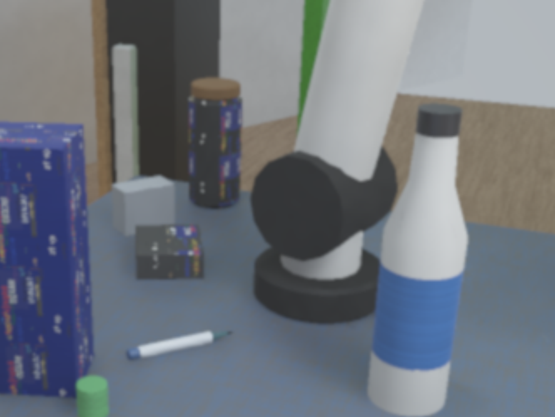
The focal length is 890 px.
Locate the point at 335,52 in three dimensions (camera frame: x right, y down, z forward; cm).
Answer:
(4.7, -12.8, 75.3)

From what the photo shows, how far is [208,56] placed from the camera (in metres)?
2.878

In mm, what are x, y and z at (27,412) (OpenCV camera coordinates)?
(-191, 156, 655)

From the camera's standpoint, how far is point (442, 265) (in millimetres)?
639

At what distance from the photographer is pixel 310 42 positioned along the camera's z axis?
1.819 metres

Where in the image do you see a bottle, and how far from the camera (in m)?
[420, 275], 0.641 m

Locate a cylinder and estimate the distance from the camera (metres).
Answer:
(92,399), 0.642 metres

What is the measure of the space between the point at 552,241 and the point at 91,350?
565 mm

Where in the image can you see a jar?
(214, 143)

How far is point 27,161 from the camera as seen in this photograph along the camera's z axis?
2.005ft

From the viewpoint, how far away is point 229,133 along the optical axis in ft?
3.484

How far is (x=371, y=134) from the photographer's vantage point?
30.71 inches

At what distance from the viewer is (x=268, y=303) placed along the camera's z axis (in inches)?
32.77

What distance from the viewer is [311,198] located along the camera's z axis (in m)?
0.784

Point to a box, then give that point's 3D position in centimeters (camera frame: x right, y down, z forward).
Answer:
(169, 252), at (-10.9, 4.4, 88.9)
